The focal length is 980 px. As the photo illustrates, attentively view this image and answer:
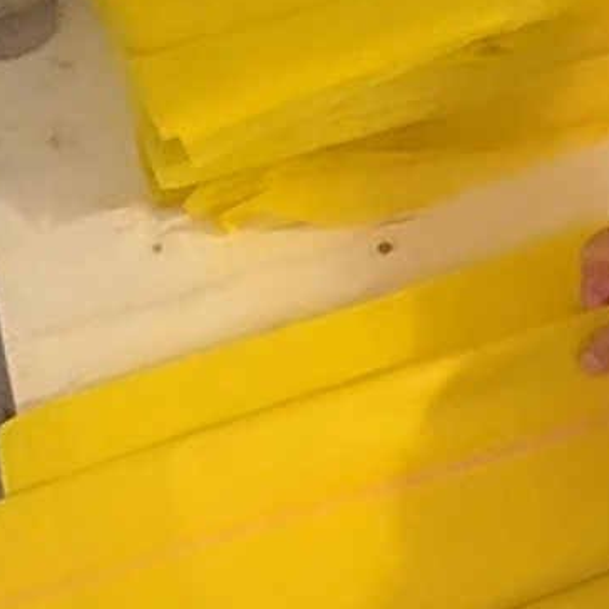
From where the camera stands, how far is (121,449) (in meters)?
0.488

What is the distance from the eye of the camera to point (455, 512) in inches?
18.26

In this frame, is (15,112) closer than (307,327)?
No

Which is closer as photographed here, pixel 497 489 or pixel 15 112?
pixel 497 489

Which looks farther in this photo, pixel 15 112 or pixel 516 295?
pixel 15 112

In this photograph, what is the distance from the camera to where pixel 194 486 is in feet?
1.571

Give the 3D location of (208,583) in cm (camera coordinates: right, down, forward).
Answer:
(-4.5, 13.1, 45.8)

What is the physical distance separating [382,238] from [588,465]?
186 mm

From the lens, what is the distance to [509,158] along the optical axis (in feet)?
1.934

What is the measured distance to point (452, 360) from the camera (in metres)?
0.495

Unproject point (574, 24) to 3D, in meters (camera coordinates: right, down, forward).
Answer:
(0.142, -0.145, 0.516)

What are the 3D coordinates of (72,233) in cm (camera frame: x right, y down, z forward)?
(-13.2, -4.0, 59.4)

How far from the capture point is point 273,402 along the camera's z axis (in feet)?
1.632

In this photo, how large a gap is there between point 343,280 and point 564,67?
168mm

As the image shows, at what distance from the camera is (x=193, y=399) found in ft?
1.646

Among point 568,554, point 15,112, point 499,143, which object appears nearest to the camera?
point 568,554

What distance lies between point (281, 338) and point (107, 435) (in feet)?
0.329

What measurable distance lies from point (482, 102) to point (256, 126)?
131 mm

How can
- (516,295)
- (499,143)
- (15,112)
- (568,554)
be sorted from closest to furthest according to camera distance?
1. (568,554)
2. (516,295)
3. (499,143)
4. (15,112)

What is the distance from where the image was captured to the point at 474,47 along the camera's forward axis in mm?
516

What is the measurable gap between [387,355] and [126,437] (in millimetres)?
136

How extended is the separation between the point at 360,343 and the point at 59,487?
0.164m

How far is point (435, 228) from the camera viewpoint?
0.578 m
